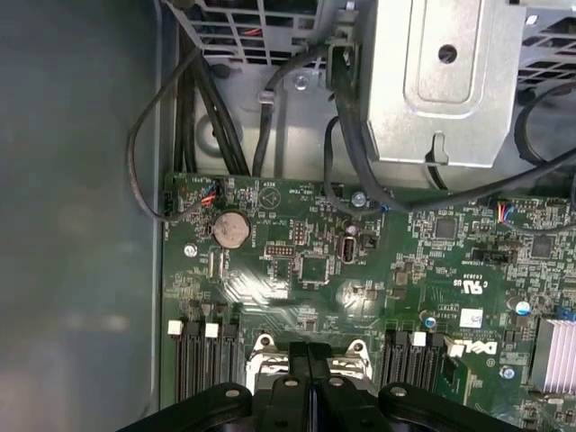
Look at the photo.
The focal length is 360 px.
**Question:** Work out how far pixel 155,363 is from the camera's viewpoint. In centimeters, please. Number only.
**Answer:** 21.2

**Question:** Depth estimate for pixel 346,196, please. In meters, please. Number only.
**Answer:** 0.206

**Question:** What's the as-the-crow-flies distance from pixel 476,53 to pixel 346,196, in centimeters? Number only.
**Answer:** 10.2

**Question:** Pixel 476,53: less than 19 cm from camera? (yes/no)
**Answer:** Yes.

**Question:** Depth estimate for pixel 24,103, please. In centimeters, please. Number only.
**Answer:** 9.7

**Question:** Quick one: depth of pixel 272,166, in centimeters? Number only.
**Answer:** 21.8

